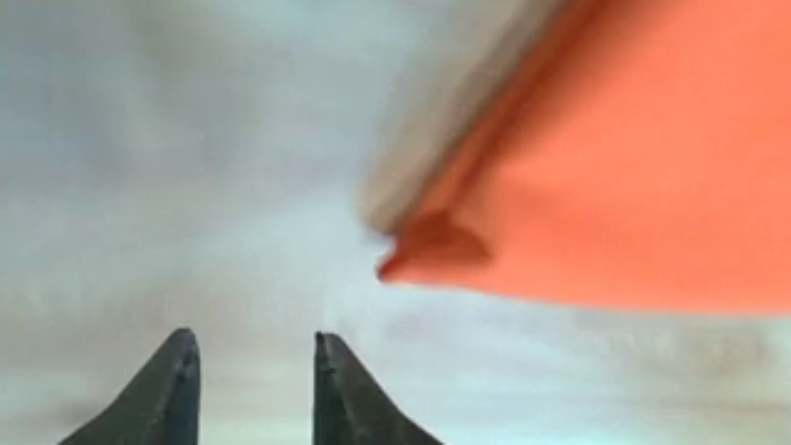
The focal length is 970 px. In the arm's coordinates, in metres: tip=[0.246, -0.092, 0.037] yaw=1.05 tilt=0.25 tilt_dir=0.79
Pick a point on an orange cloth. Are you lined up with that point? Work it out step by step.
Orange cloth: at (774, 114)
Where the gripper would land: (212, 200)
Error right in the image ≈ 0.108 m
Error up in the image ≈ -0.001 m
Image right, in the arm's axes = (cos(yaw), sin(yaw)) = (cos(1.05), sin(1.05)) = (0.498, 0.867)
Image up, in the arm's axes = (-sin(yaw), cos(yaw)) = (-0.867, 0.498)
Move = error right × image right + error up × image up = 0.108 × (0.498, 0.867) + (-0.001) × (-0.867, 0.498) = (0.055, 0.093) m
Target = tip + move = (0.246, -0.092) + (0.055, 0.093) = (0.301, 0.001) m
Length of the move = √(0.055² + 0.093²) = 0.108 m
Lined up (within 0.02 m)? 0.108 ≥ 0.02, so no
